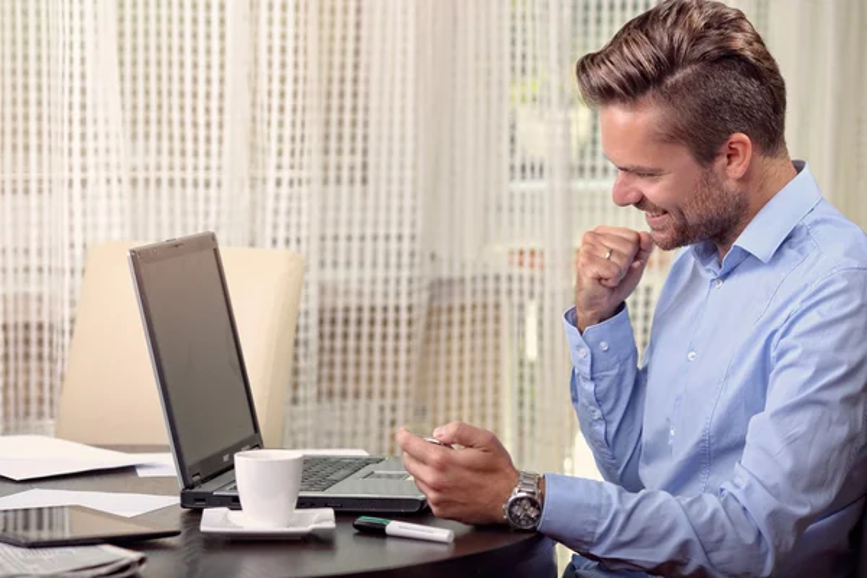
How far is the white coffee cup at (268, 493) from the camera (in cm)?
247.2
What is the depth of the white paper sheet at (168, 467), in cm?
289.3
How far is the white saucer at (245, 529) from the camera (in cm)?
248.4
